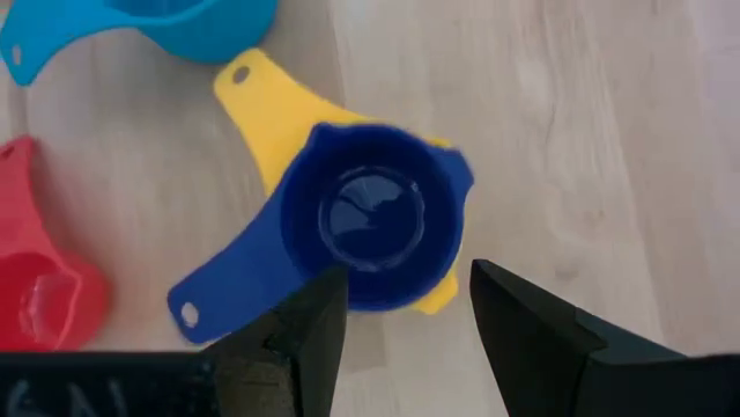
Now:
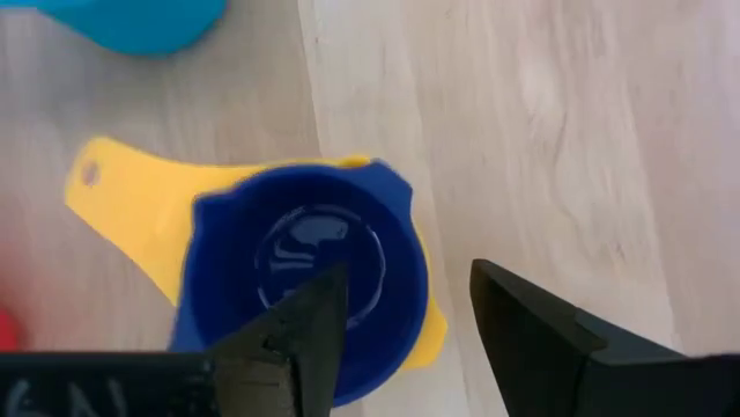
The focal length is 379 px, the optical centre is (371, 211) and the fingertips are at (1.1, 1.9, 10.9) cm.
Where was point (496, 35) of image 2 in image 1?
[496, 37]
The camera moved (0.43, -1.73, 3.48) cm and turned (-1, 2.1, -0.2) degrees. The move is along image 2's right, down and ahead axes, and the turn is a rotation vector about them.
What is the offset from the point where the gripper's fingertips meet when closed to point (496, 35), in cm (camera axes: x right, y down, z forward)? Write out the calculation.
In image 1: (496, 37)
Lens distortion: small
Without the rotation = (496, 37) rotated by (1, -2.1, 0.2) degrees = (482, 31)
Shift in x = 482 - 496 = -14 px
Pixels from centre = 482 - 371 = 111 px
Depth = (focal length * move right - pixels from centre * move ahead) / shift = (379 * 0.43 - 111 * 3.48) / (-14) = (162.97 - 386.28) / (-14) = -223.31 / (-14) = 16.0 cm
Right of the camera = (x - centre x) * depth / focal length = (496 - 371) * 16.0 / 379 = 5.3 cm
Down from the camera = (y - centre y) * depth / focal length = (35 - 211) * 16.0 / 379 = -7.4 cm
From the fingertips = (right, down, depth) - fingertips = (5.3, -7.4, 16.0) - (1.1, 1.9, 10.9) = (4.2, -9.3, 5.1) cm
Would the fingertips close on that exact spot? no
